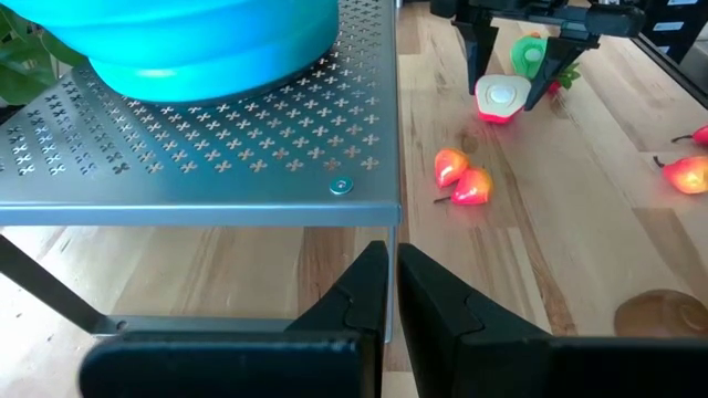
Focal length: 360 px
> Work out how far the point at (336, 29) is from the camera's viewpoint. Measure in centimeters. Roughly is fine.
21 cm or so.
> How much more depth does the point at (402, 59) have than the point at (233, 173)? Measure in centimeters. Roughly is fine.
Roughly 35 cm farther from the camera.
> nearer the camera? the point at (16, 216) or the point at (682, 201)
It looks like the point at (16, 216) is nearer.
